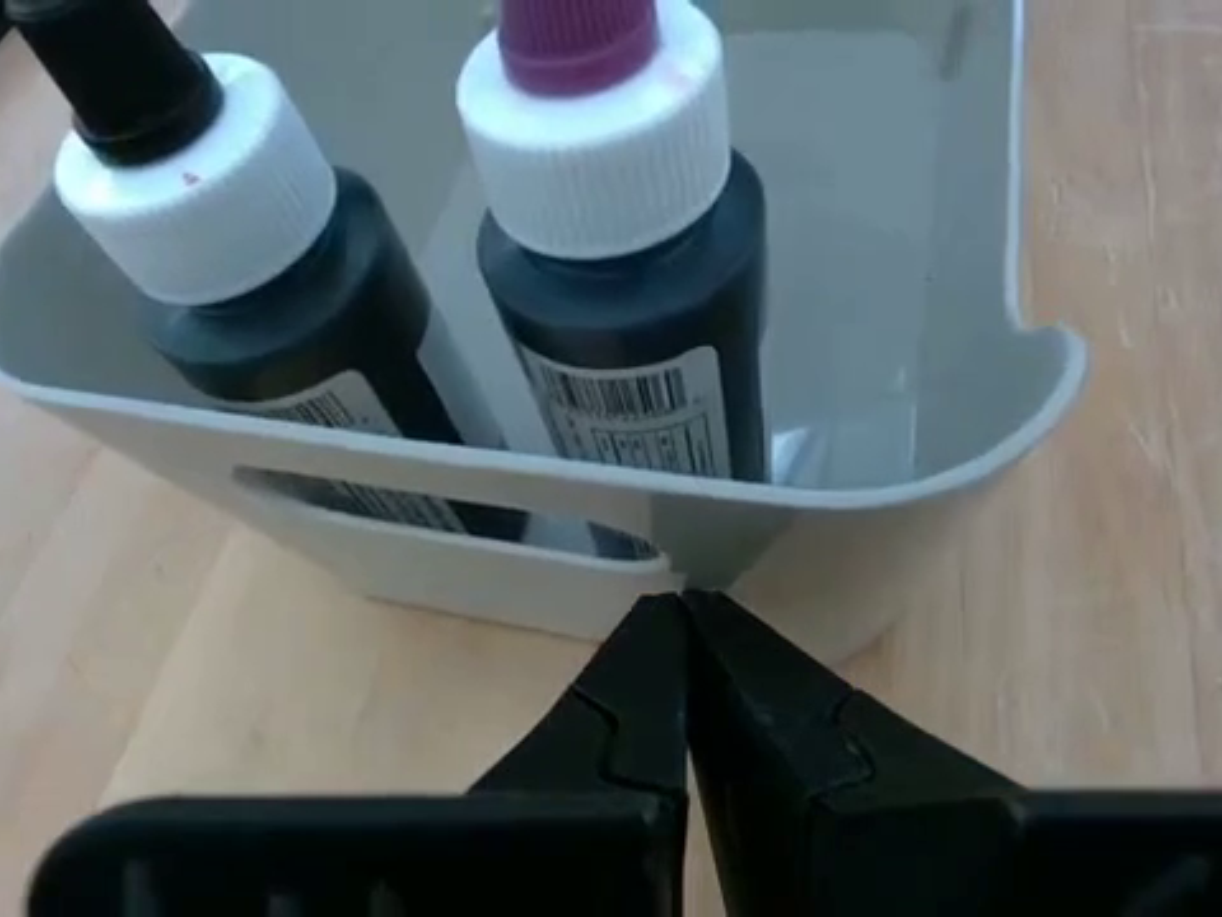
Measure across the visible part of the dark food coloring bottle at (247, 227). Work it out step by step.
True size ≈ 2.7 cm
Edges: (146, 292), (342, 168)
Apparent size = √((342 - 146)² + (292 - 168)²) = 232 px
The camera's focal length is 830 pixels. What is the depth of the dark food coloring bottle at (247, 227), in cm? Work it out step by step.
Distance from the camera = focal length · true size / apparent size = 830 · 2.7 / 232 = 9.7 cm
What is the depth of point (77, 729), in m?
0.165
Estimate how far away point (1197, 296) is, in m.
0.170
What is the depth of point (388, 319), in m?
0.107
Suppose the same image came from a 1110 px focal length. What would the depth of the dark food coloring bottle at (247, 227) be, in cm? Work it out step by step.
Distance from the camera = focal length · true size / apparent size = 1110 · 2.7 / 232 = 12.9 cm
